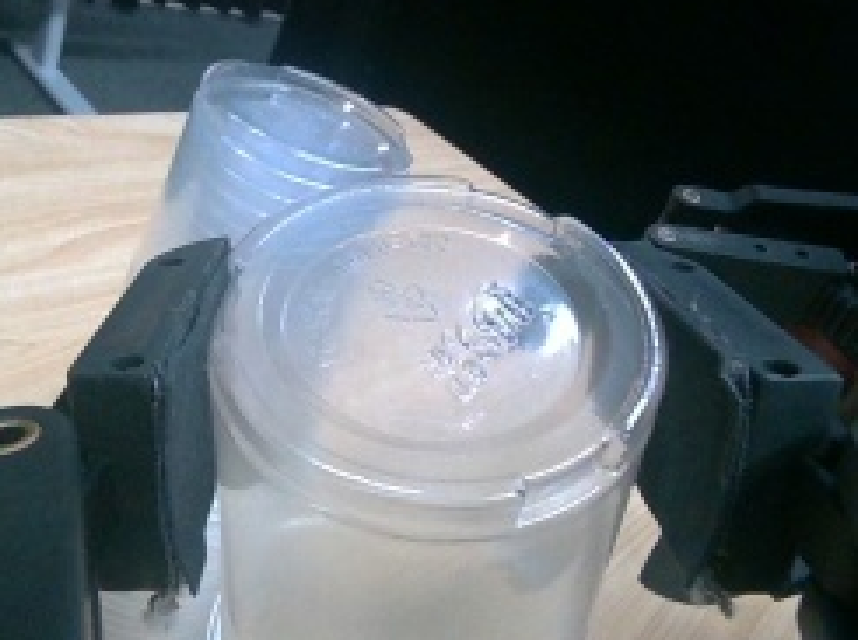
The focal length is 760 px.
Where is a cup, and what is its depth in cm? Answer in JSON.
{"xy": [436, 358], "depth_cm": 8.6}
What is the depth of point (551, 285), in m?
0.093
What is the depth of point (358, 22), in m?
1.552
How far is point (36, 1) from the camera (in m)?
2.155
